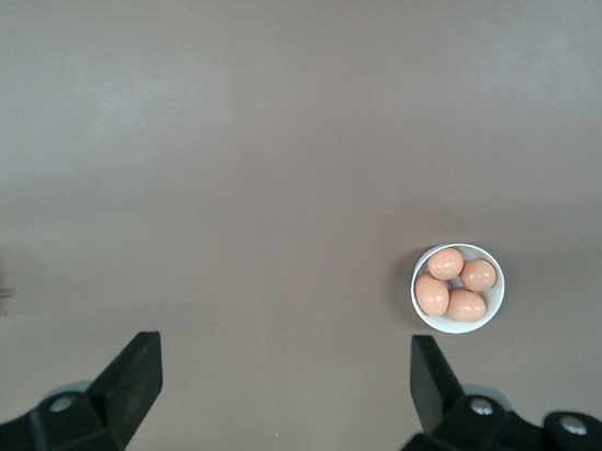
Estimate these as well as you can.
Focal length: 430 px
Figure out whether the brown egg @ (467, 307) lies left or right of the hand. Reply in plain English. Right for the brown egg @ (467, 307).
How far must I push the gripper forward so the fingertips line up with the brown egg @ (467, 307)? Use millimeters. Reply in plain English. That'd be 354 mm.
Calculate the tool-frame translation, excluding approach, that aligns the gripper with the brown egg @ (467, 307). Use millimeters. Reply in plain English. Move 202 mm to the right and 131 mm down.
